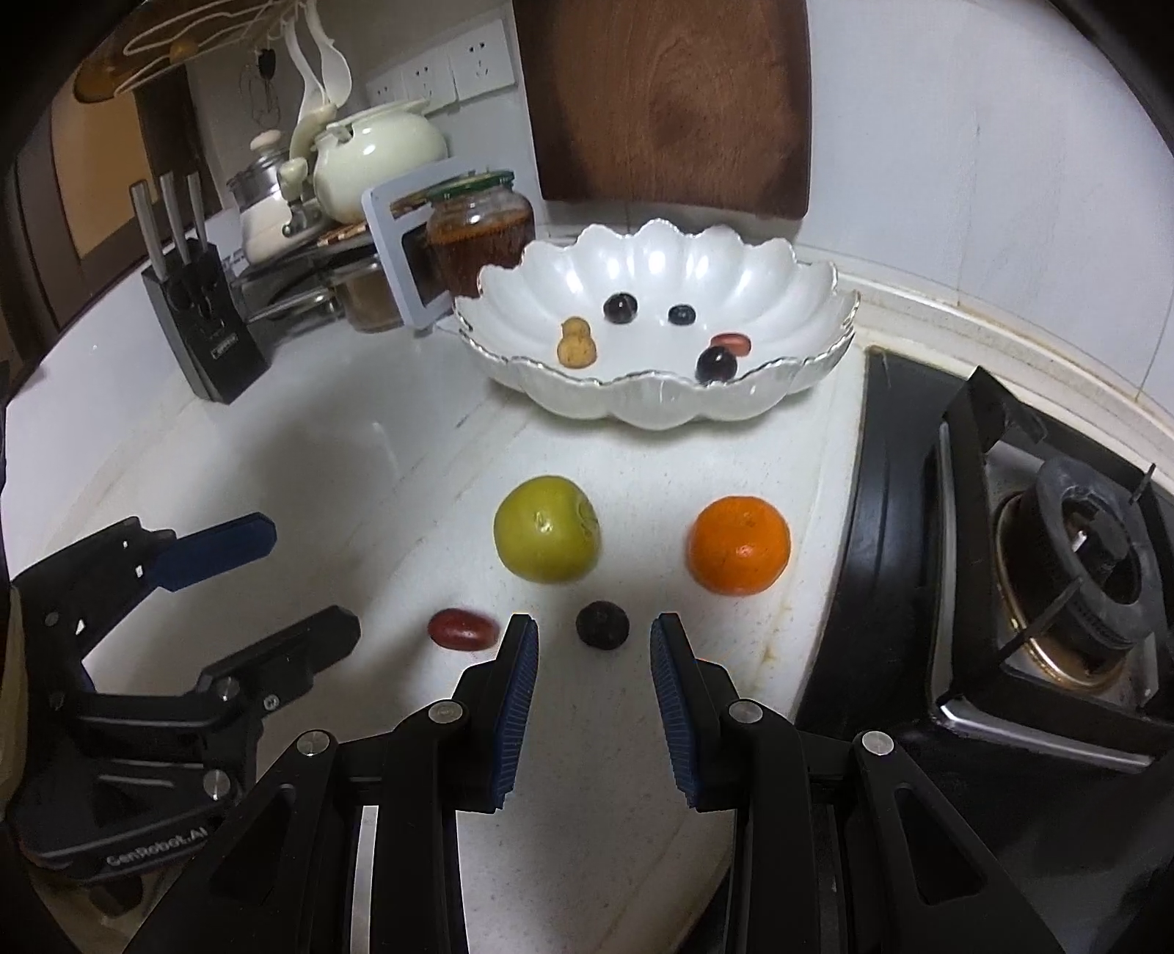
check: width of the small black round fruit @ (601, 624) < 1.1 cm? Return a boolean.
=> false
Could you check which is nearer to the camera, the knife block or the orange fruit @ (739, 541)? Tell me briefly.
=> The orange fruit, by the look of it.
